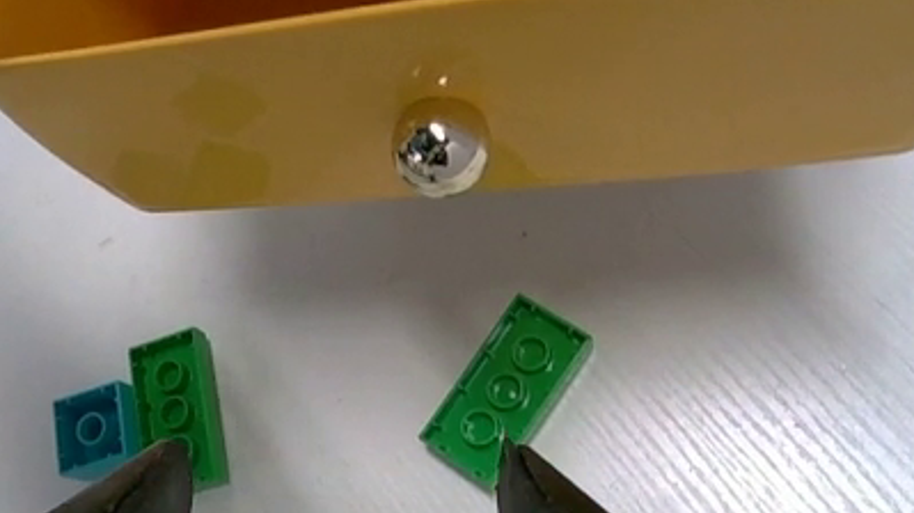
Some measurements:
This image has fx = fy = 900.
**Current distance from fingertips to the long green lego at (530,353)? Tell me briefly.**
That's about 0.183 meters.

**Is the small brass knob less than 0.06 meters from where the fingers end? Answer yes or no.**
no

